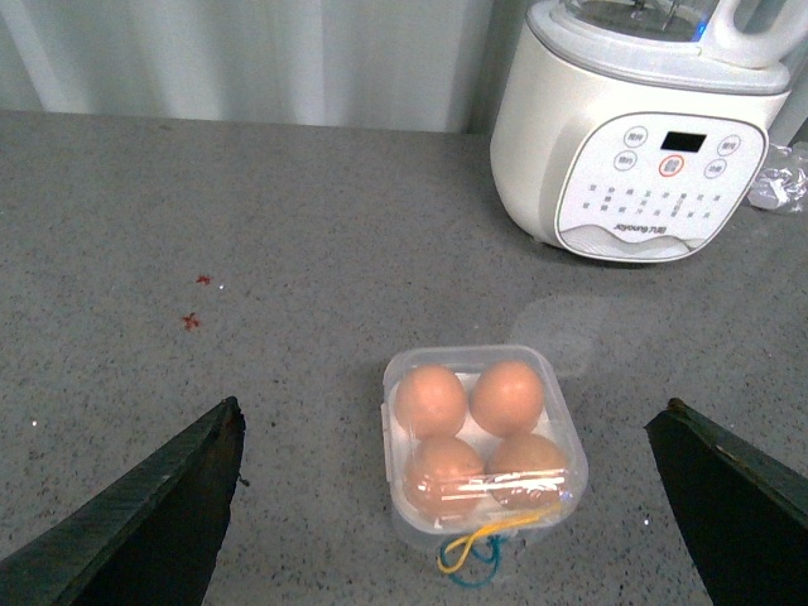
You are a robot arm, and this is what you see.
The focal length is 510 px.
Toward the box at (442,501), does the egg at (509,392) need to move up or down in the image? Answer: Down
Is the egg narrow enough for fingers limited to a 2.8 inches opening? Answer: Yes
